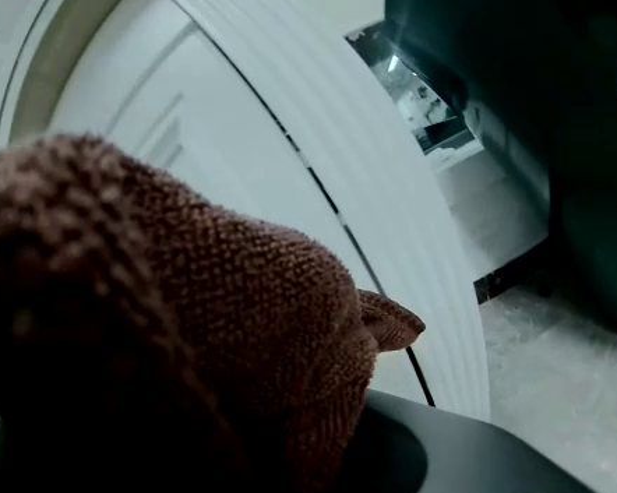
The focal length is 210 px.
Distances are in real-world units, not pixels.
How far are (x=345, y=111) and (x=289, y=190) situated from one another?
0.047 meters

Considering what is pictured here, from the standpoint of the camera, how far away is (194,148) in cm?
10.8

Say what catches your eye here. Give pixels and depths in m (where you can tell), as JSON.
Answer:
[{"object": "cloth", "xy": [157, 328]}, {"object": "sink cabinet", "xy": [267, 147], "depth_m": 0.104}]

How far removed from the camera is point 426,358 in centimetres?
12.4

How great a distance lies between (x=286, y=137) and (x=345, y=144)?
2.9cm

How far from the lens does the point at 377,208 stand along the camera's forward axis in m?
0.103

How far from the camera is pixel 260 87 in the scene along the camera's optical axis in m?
0.094

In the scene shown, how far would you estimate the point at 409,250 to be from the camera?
0.106 m

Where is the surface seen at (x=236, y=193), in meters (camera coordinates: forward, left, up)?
(0.114, 0.040, 0.031)

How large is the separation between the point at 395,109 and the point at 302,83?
0.148 ft

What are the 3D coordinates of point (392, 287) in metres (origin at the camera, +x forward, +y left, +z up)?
(0.114, -0.048, -0.022)

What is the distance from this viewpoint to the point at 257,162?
4.21 inches

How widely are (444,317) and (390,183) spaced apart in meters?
0.085

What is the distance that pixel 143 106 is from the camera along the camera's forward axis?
3.90 inches

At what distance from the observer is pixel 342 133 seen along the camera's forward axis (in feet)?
0.314
